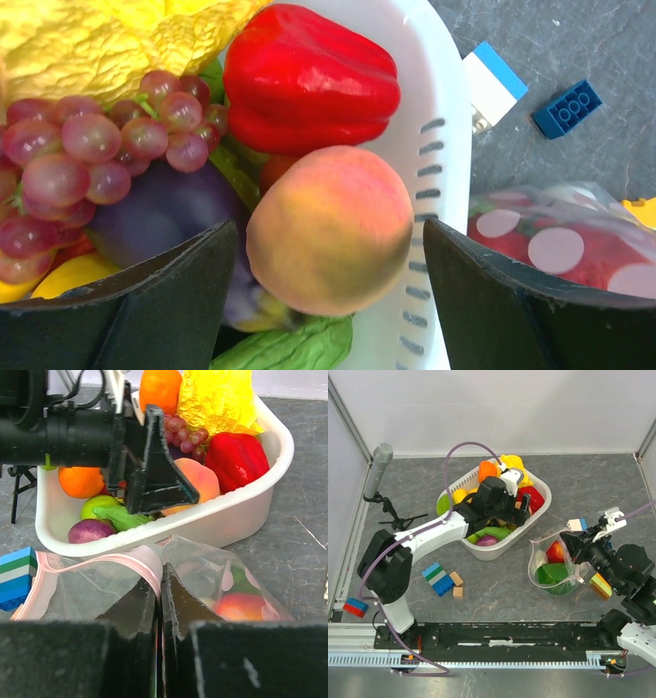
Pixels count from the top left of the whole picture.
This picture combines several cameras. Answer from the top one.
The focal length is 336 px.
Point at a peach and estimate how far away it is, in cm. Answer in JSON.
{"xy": [332, 224], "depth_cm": 12.9}
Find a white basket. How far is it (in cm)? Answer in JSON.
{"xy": [448, 115], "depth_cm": 16.2}
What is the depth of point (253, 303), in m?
0.163
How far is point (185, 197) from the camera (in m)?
0.161
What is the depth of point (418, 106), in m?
0.175
